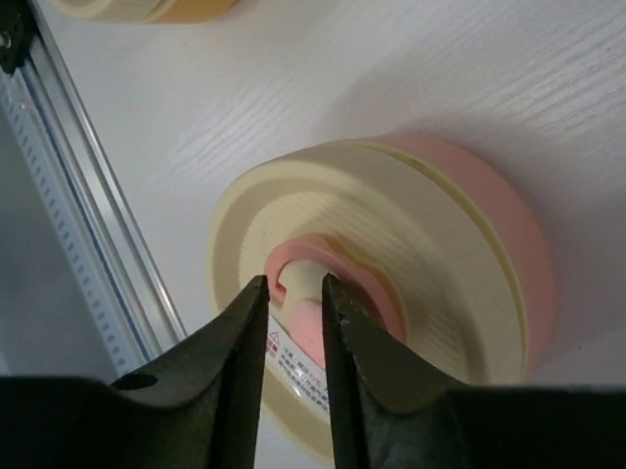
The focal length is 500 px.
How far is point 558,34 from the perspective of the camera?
15.1 cm

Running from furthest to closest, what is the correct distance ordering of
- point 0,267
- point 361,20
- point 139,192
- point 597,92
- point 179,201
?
1. point 0,267
2. point 139,192
3. point 179,201
4. point 361,20
5. point 597,92

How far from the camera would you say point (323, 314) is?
0.14 m

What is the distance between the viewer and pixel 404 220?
128 millimetres

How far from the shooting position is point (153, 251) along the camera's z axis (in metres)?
0.35

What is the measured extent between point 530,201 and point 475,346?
6.7cm

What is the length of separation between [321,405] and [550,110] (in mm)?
126

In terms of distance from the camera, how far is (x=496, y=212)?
149 millimetres

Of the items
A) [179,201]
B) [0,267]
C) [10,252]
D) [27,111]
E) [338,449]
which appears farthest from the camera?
[0,267]

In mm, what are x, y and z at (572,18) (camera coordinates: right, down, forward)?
(79, -66, 148)

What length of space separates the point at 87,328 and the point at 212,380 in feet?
1.42

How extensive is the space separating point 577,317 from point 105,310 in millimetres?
368

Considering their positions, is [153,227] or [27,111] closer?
[153,227]

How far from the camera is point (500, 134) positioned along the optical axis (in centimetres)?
17.1

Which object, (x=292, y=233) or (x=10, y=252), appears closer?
(x=292, y=233)

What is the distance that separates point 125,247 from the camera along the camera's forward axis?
0.37 m

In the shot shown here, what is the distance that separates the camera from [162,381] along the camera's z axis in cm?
7.3

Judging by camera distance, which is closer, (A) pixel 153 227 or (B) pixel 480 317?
(B) pixel 480 317

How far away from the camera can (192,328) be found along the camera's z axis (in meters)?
0.34

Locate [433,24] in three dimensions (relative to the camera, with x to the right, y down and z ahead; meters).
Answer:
(0.043, -0.076, 0.176)

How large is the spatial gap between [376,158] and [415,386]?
8.3cm

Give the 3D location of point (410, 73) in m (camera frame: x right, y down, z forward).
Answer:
(0.037, -0.061, 0.187)

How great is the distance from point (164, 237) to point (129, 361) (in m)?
0.14
